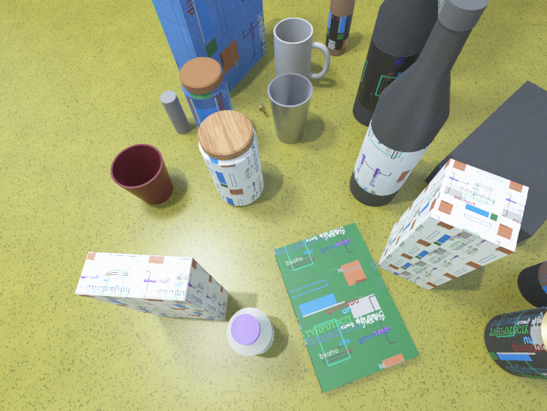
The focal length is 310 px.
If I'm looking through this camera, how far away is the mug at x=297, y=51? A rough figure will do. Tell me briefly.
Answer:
52 centimeters, roughly.
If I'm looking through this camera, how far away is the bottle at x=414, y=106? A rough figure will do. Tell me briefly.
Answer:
Estimated at 31 centimeters.
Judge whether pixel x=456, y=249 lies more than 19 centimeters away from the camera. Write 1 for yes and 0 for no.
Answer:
1
